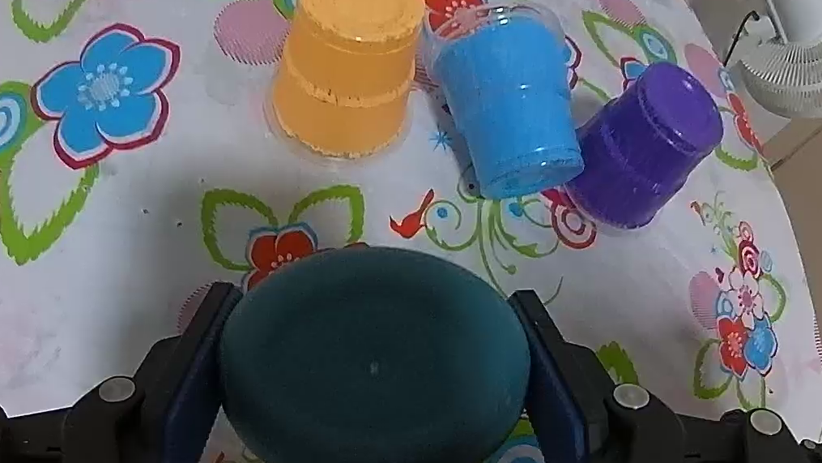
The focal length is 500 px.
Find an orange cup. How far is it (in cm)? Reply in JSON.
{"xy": [343, 78], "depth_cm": 20.3}
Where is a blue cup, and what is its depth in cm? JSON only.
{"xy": [496, 63], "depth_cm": 22.4}
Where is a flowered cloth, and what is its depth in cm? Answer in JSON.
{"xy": [55, 151], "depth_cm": 21.9}
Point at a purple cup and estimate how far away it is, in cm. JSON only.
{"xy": [649, 136], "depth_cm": 20.8}
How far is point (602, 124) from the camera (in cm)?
23.9
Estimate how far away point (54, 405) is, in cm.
16.1
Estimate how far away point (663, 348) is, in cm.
22.7
